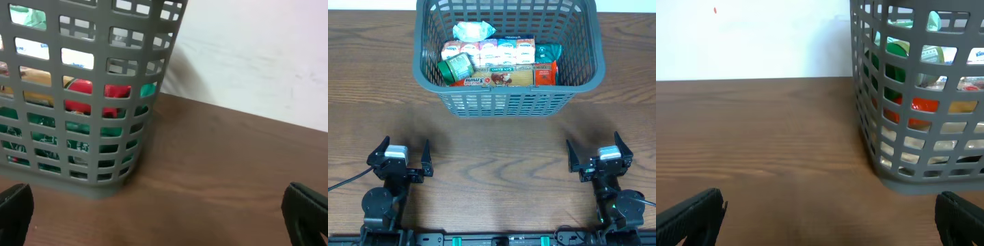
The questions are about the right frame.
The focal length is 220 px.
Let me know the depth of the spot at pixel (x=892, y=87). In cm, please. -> It's roughly 19.7 cm from the lens.
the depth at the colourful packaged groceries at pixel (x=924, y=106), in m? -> I'd say 0.197 m.
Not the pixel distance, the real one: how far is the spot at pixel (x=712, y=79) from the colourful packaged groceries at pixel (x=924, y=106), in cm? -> 56.6 cm
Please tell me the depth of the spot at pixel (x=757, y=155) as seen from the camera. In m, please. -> About 0.354 m.
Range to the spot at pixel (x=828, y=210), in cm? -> It's roughly 27.0 cm from the lens.
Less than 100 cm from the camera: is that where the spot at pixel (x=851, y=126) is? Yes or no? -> Yes.
